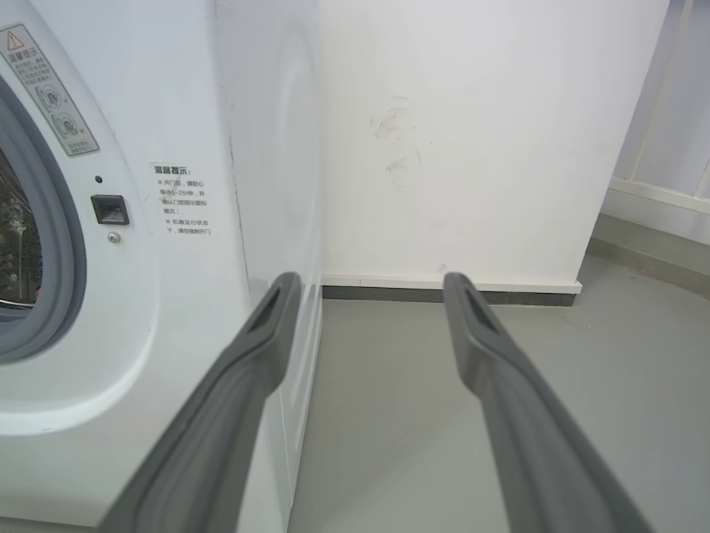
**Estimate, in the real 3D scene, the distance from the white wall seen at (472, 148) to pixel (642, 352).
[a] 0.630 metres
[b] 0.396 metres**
[a] 0.630 metres

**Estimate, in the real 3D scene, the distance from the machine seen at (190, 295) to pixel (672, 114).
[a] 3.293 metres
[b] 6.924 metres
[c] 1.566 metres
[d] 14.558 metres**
[c] 1.566 metres

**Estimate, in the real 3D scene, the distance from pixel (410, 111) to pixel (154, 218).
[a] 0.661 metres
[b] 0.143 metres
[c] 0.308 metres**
[a] 0.661 metres

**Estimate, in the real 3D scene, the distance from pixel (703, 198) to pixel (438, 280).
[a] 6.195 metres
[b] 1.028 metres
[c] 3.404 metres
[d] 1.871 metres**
[b] 1.028 metres

